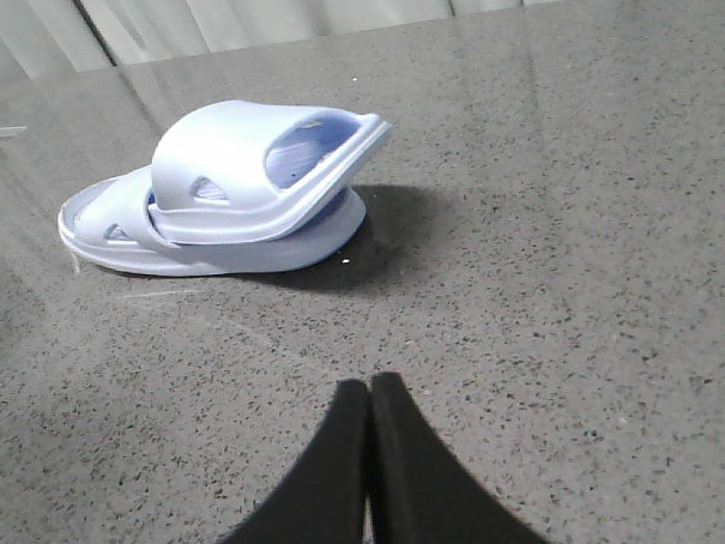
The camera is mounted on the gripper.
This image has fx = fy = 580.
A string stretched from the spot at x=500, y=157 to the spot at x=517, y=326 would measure 14.8 cm.
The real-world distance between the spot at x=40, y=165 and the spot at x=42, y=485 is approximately 49.8 cm.
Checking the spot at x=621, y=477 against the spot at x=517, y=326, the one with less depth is the spot at x=621, y=477.
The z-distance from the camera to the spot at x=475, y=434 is 23.6 cm.
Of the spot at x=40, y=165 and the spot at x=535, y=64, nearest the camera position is the spot at x=535, y=64.
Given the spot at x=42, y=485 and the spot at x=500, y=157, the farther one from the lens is the spot at x=500, y=157.
